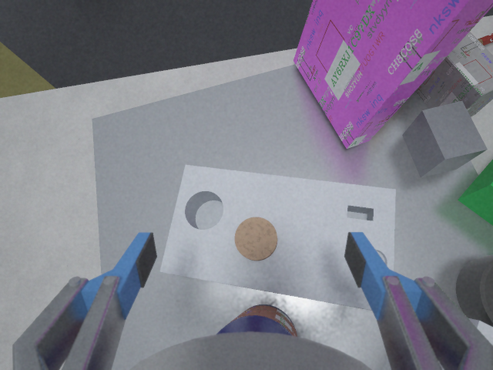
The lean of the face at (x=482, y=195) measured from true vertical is 0 degrees.
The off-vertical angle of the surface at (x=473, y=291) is 1 degree.
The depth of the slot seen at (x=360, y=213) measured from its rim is 0.02m.
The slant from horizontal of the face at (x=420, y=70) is 90 degrees.
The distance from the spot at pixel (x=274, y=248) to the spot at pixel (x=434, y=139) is 0.18m.
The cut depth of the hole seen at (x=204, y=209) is 0.04m.
